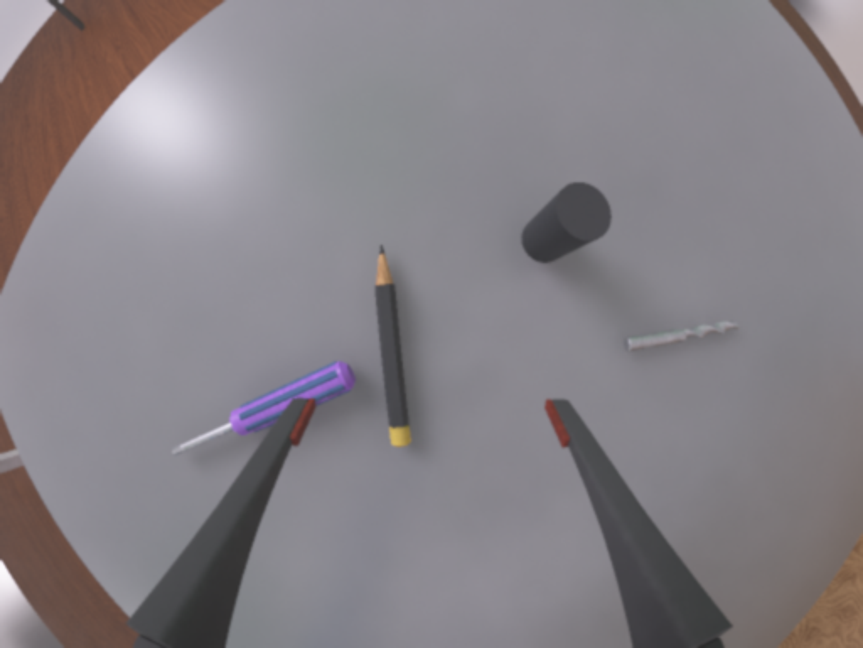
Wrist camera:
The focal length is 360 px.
Relative to the TCP, is the cylinder off to the right? yep
Give the horizontal offset in the image from the fingertips to the drill bit @ (675, 336). (in cm) A rough figure will do. Something like 15 cm right.
The distance from the gripper fingertips to the screwdriver @ (277, 400) is what? (in cm) A rough figure will do. About 10 cm.
If the end effector should aim straight at the surface at (423, 437), what in-plane move is needed? (in cm) A rough figure will do. Slide 0 cm left and 6 cm down.
If the hand keeps moving straight where it points, how far until the fingertips are level with the cylinder? (in cm) A rough figure will do. 4 cm more.
Would moving the gripper 3.1 cm in its pointing direction leave it still before the drill bit @ (675, 336)? yep
Which is more near to the fingers, the pencil or the surface at (179, 221)? My pick is the pencil.
